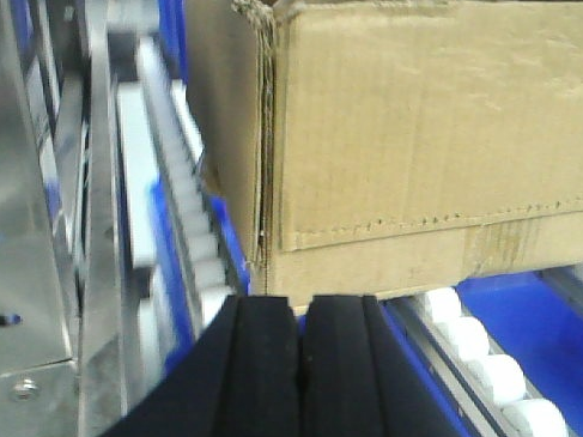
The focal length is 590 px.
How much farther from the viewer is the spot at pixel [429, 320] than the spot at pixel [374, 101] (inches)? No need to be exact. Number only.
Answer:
3
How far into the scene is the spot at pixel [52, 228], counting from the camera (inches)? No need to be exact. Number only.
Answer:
10
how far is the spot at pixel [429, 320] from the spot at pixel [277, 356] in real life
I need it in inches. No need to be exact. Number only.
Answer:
13
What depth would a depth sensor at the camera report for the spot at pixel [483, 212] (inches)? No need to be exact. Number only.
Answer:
15
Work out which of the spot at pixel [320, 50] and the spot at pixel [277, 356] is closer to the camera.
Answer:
spot at pixel [277, 356]
